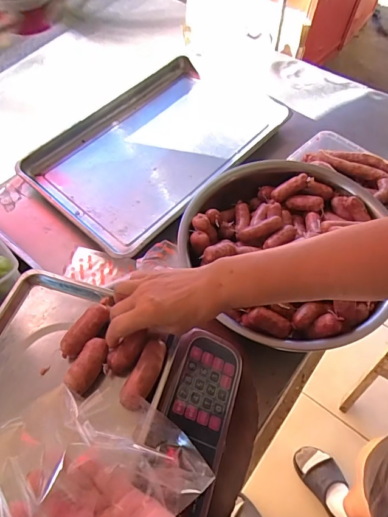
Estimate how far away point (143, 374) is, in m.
0.414
